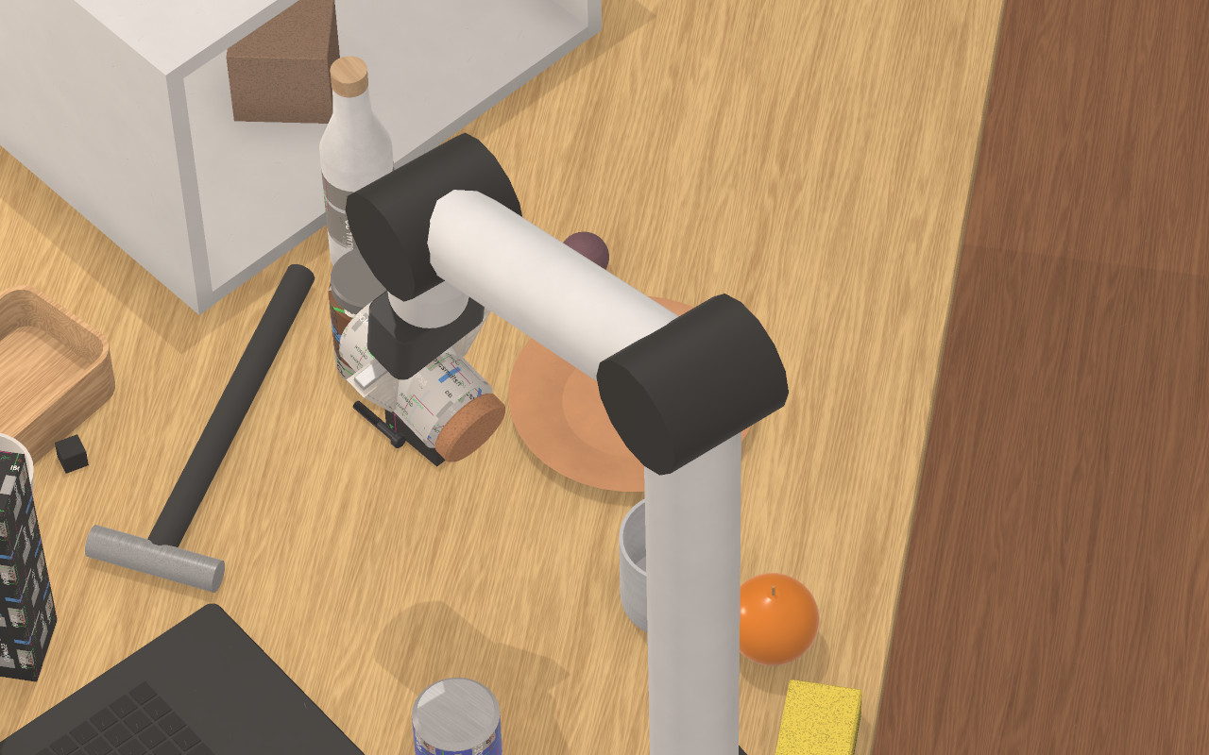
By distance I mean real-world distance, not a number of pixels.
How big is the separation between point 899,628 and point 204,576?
1095mm

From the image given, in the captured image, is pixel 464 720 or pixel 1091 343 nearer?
pixel 464 720

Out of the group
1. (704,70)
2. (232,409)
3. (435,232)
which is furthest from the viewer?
(704,70)

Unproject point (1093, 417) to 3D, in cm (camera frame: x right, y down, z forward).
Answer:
(50.8, 4.2, 449.9)

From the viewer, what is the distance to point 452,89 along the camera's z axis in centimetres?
376.4

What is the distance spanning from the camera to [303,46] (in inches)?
145.08

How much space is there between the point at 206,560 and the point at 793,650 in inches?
18.71

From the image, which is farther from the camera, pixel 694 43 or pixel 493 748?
pixel 694 43

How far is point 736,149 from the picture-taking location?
3.737m

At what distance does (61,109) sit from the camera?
3.601m

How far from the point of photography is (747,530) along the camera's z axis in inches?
137.11

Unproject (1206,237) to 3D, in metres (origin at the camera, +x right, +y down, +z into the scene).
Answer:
(0.647, -0.151, 4.649)

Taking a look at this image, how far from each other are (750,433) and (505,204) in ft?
2.003

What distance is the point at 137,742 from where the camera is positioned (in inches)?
131.85

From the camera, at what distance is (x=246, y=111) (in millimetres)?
3734

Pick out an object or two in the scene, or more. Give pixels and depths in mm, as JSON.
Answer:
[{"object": "bolt", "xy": [381, 425], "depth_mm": 3543}, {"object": "hammer", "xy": [207, 457], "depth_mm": 3507}]

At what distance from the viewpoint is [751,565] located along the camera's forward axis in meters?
3.461

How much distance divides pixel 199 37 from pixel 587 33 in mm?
497
